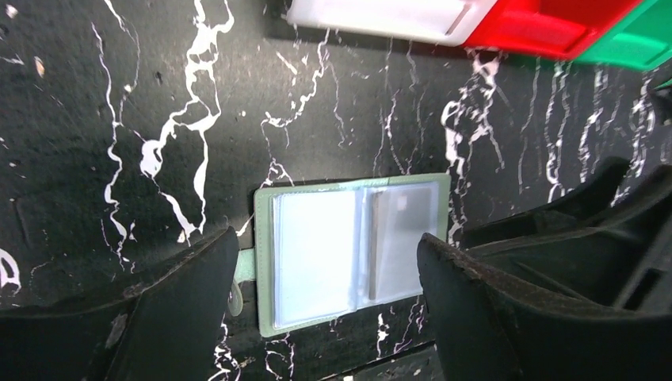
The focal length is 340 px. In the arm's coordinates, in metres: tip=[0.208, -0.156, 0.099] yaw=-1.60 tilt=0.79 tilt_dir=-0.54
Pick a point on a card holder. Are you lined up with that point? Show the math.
Card holder: pixel (339, 230)
Going straight down, the gripper lands at: (270, 197)
Offset right in the image: about 0.047 m
Offset up in the image: about -0.027 m
Image right, in the arm's axes = (cos(yaw), sin(yaw)) = (cos(-1.60), sin(-1.60)) = (-0.029, -1.000)
Image up, in the arm's axes = (-sin(yaw), cos(yaw)) = (1.000, -0.029)
Move = offset right * image right + offset up * image up = 0.047 * (-0.029, -1.000) + (-0.027) * (1.000, -0.029) = (-0.028, -0.046) m
New position = tip + move = (0.208, -0.156) + (-0.028, -0.046) = (0.180, -0.202) m
Length of the move = sqrt((-0.028)^2 + (-0.046)^2) = 0.054 m
Lined up (within 0.02 m)? 0.054 >= 0.02, so no
